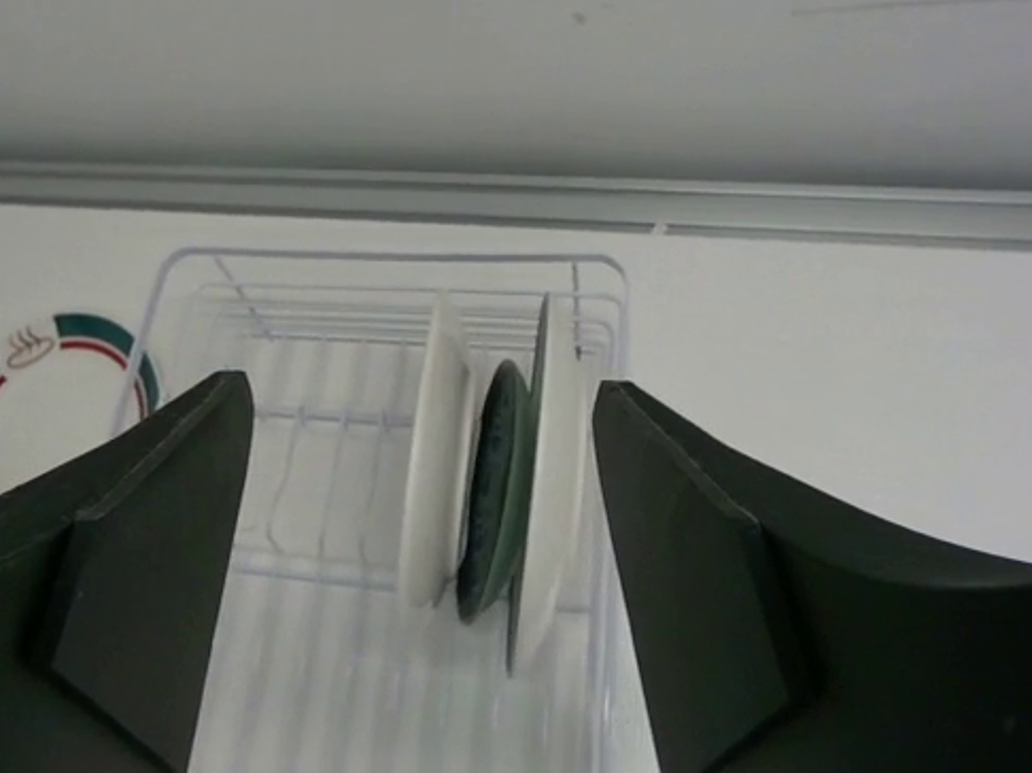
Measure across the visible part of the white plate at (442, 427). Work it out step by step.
True size ≈ 14.7 cm
Opposite edges: (423, 605), (456, 309)
Apparent size = √((456 − 423)² + (605 − 309)²) = 298 px
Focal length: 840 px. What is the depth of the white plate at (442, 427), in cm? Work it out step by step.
Depth = focal length × true size ÷ apparent size = 840 × 14.7 ÷ 298 = 41.4 cm
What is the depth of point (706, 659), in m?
0.093
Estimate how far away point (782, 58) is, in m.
0.551
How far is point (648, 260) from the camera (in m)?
0.623
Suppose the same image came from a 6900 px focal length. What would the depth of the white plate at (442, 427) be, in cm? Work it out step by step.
Depth = focal length × true size ÷ apparent size = 6900 × 14.7 ÷ 298 = 340.4 cm
